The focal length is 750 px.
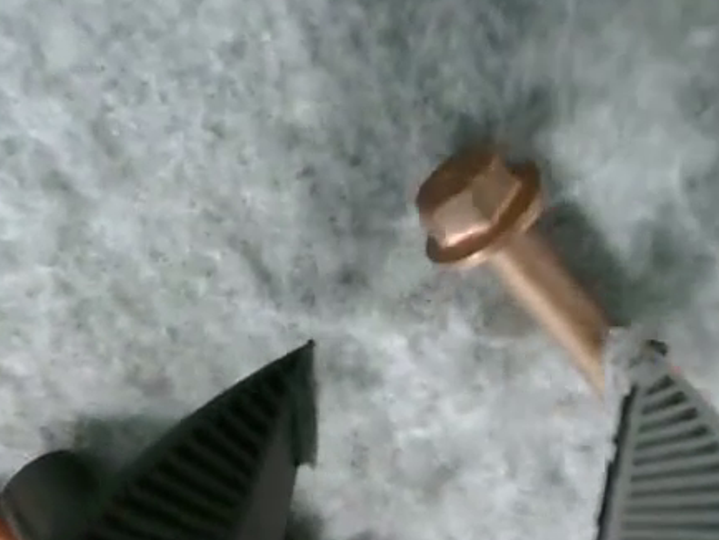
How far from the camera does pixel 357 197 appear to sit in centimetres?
12.1

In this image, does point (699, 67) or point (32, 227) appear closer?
point (699, 67)

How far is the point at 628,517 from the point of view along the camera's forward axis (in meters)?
0.095

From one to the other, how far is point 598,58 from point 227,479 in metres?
0.078

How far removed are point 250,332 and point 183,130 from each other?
0.038 m

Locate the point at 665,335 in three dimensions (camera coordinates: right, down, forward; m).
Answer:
(0.052, 0.011, 0.128)

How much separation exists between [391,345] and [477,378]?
0.055 feet

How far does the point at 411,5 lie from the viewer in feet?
0.353

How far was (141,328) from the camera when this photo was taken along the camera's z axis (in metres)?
0.136

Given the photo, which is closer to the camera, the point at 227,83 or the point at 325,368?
the point at 227,83

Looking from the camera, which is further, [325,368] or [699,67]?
[325,368]

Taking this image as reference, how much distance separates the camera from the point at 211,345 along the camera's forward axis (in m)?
0.136

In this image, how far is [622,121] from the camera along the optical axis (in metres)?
0.113

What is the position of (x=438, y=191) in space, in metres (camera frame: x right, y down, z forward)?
(0.012, -0.012, 0.112)

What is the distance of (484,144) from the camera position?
0.115 meters

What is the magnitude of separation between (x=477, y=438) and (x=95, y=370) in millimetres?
74

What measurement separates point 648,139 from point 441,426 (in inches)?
2.46

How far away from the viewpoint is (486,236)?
0.360 feet

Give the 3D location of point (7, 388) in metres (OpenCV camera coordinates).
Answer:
(-0.069, 0.023, 0.146)

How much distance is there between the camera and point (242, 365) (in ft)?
0.452

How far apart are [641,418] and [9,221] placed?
0.355ft
